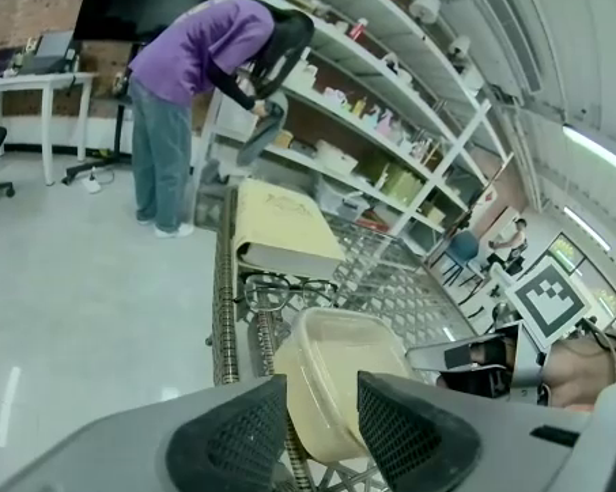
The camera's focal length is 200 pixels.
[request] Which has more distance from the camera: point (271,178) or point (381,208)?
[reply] point (381,208)
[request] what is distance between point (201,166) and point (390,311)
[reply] around 4.5 feet
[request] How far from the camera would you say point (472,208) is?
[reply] around 6.9 feet
